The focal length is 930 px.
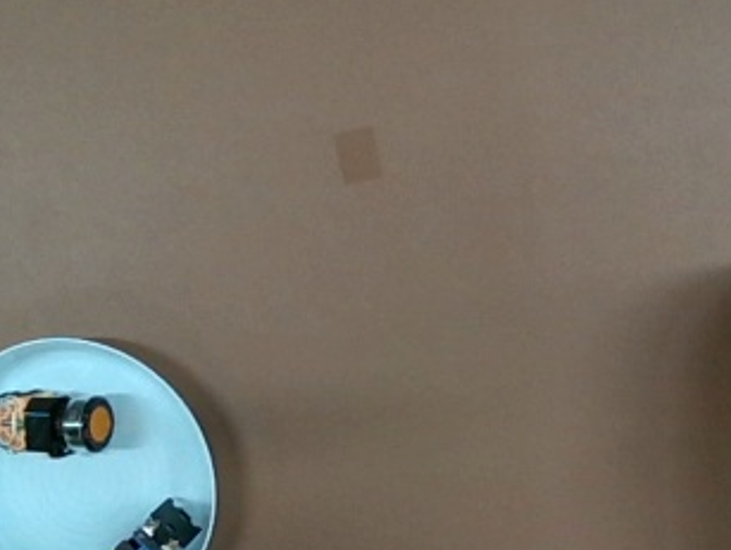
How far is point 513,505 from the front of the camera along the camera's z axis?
1.778ft

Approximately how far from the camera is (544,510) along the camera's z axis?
0.538m

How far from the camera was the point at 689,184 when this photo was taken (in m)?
0.519

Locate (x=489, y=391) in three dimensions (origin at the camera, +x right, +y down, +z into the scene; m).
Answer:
(0.074, 0.070, 0.543)

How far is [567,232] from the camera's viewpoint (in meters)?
0.532

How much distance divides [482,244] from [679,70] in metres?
0.146

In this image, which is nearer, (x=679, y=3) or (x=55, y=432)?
(x=679, y=3)

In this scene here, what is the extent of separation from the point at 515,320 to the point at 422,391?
7.0 cm

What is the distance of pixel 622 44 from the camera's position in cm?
52.5

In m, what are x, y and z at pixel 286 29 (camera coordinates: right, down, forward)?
(-0.044, -0.139, 0.561)

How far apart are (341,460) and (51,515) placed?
0.195 m

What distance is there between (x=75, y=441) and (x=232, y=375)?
10.1 cm

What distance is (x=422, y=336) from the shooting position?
1.805 ft

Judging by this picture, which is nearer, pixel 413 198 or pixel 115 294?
pixel 413 198

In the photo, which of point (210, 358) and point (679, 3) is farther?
point (210, 358)

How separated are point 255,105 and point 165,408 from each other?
19.1 cm

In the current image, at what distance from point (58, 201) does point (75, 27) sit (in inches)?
4.03

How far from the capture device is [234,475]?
575mm

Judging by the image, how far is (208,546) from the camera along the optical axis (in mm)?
576

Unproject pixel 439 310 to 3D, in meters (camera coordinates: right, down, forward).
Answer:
(0.044, 0.022, 0.548)

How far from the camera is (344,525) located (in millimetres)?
562
